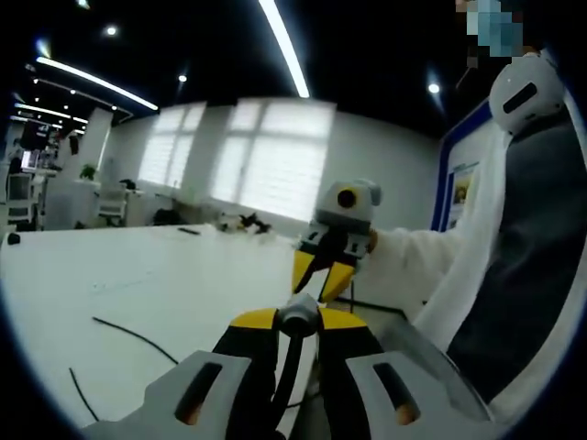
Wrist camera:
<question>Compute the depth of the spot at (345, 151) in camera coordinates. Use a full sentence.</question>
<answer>The spot at (345, 151) is at a depth of 2.364 metres.</answer>
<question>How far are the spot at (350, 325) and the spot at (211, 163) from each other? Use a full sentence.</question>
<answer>In the real scene, the spot at (350, 325) and the spot at (211, 163) are separated by 3.149 metres, point to point.</answer>
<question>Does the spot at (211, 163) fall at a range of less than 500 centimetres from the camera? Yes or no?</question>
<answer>Yes</answer>
